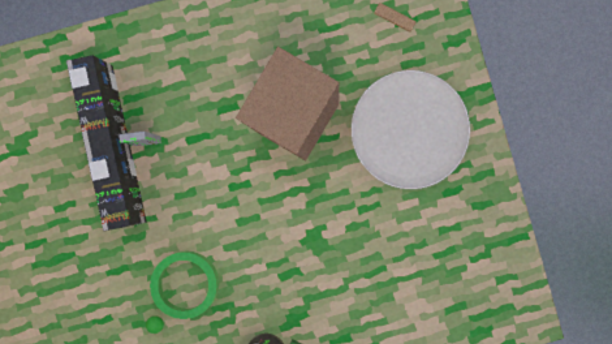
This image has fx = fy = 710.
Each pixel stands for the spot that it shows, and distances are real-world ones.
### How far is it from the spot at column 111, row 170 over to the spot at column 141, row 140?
0.06m

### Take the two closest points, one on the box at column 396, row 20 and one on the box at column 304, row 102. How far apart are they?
0.15m

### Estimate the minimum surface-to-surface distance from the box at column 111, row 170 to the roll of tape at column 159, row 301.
0.06m

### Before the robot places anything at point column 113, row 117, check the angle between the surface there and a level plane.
90°

